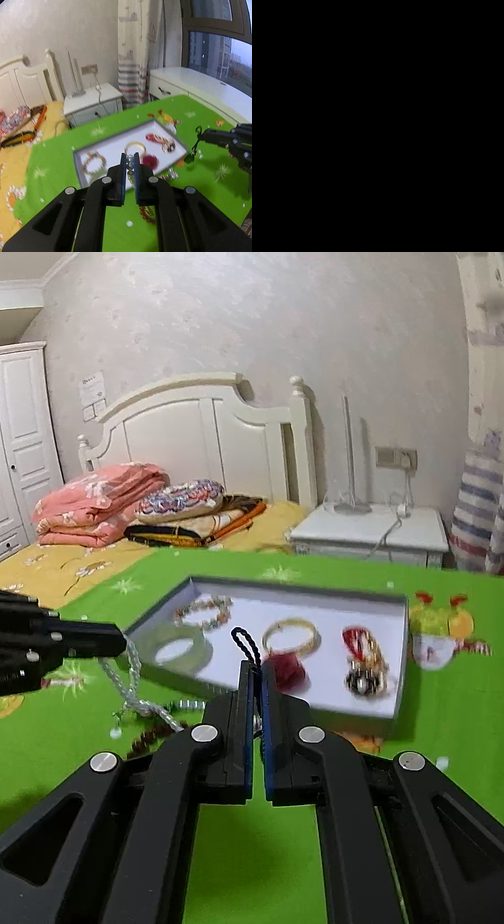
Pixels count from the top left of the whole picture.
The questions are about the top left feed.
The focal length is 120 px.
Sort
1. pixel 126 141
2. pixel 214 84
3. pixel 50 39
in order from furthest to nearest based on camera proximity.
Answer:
1. pixel 50 39
2. pixel 214 84
3. pixel 126 141

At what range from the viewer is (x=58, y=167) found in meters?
0.31

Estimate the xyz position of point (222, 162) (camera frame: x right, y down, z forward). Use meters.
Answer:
(0.292, 0.110, 0.265)

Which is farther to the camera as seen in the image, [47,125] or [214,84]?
[47,125]

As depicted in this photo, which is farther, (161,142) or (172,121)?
(172,121)

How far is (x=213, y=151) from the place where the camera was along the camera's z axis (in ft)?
0.99

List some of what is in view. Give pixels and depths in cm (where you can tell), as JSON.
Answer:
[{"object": "green pendant", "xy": [189, 159]}, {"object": "green cloth", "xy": [207, 183], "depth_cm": 22.9}, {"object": "white tray", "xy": [111, 142], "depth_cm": 37.1}, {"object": "silver bead chain", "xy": [129, 170]}]

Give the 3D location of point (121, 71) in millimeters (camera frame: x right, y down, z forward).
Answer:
(-48, -498, 1019)

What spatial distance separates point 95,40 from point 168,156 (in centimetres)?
124.7

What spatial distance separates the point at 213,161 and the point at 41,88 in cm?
140.8

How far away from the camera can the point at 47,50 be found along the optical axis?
78.4 centimetres

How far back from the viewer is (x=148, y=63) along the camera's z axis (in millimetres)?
808

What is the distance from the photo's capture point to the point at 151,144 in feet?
1.17

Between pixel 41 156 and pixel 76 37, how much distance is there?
113.0 cm

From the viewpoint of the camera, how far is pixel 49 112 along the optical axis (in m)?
0.93

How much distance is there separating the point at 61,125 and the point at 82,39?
0.87 m

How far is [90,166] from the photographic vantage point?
1.028ft

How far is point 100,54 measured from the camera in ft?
3.58
